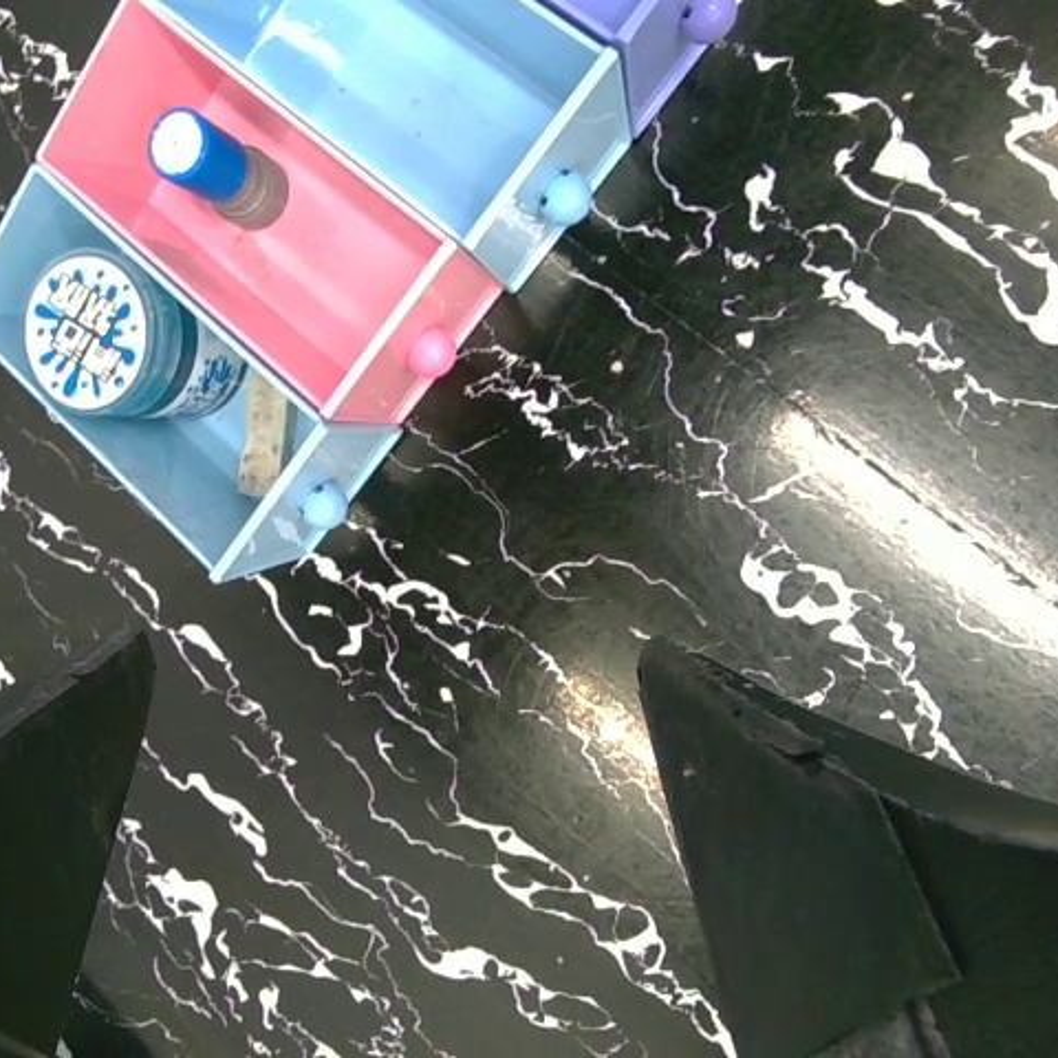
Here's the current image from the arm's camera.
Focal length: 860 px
true width of the blue cylinder @ (195, 155): 1.0 in.
the blue cylinder @ (195, 155) longest dimension: 1.5 in.
the light blue bin @ (175, 463) to the pink bin @ (351, 296) dist: 4.1 in.
foreground pick, the light blue bin @ (175, 463) vs the blue cylinder @ (195, 155): The blue cylinder.
